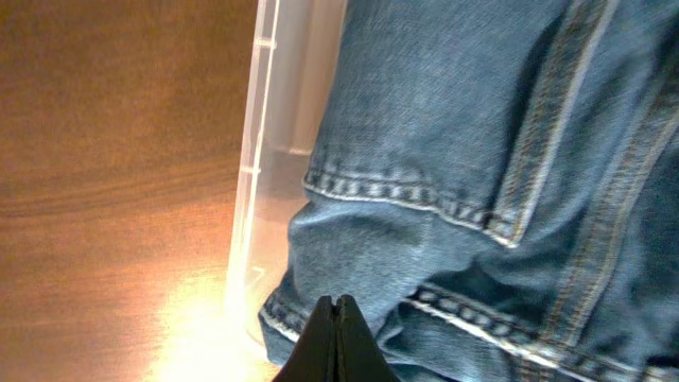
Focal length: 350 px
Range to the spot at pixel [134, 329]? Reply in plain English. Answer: Roughly 13.1 inches from the viewpoint.
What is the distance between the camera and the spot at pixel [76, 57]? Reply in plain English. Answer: Roughly 11.5 inches.
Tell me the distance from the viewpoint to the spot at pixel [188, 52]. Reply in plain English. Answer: The camera is 11.0 inches from the spot at pixel [188, 52].
